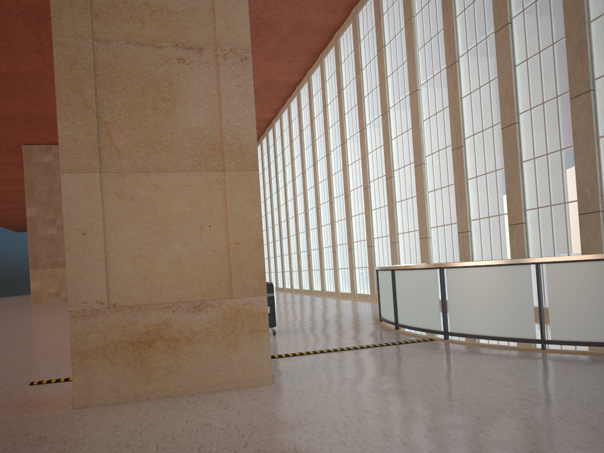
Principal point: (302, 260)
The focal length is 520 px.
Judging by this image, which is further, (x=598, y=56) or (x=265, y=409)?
(x=598, y=56)

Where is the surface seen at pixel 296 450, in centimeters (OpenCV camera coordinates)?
(-5, 194, 535)

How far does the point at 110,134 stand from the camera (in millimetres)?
8045

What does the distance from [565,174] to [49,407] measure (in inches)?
610

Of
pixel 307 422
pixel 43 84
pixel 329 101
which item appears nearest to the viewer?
pixel 307 422

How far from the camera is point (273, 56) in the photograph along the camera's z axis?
37.7m

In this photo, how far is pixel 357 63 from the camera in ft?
103

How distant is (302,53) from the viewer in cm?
3752

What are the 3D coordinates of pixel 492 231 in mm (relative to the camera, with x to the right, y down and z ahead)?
(7313, -1119, 20004)

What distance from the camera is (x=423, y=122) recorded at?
24.5 metres

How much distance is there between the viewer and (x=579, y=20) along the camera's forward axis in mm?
15259

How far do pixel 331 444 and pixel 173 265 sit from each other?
4.08 metres

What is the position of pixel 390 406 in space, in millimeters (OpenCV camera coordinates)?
(1141, 1888, 6751)

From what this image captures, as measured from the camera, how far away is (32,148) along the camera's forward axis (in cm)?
5690

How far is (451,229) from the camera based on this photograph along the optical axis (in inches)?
894

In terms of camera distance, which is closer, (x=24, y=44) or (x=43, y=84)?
(x=24, y=44)

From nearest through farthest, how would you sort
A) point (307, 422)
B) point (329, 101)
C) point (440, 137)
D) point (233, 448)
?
point (233, 448), point (307, 422), point (440, 137), point (329, 101)

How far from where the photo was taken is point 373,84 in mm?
29779

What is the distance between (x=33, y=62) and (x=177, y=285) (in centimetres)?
3532

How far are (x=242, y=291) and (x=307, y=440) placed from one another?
11.0 ft

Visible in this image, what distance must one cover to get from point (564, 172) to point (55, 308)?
38.0 metres

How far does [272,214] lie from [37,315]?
28463 millimetres

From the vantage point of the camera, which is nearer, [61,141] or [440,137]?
[61,141]
